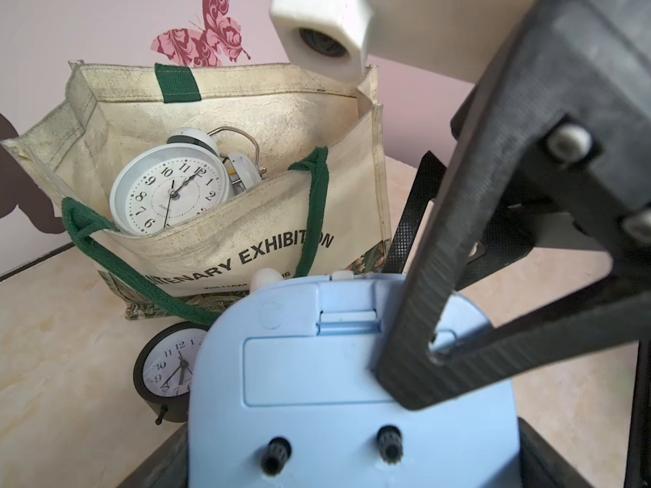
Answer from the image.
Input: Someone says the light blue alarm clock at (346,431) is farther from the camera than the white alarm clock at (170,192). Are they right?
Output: no
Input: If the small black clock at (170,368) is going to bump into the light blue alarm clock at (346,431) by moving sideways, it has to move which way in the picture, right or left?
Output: right
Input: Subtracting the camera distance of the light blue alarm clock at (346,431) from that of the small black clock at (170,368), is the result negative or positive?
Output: positive
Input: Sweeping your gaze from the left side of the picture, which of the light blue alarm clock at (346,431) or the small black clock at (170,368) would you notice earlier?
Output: the small black clock
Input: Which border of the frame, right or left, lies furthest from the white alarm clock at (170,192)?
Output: right
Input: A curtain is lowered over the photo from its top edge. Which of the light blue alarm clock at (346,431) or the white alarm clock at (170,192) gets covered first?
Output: the white alarm clock
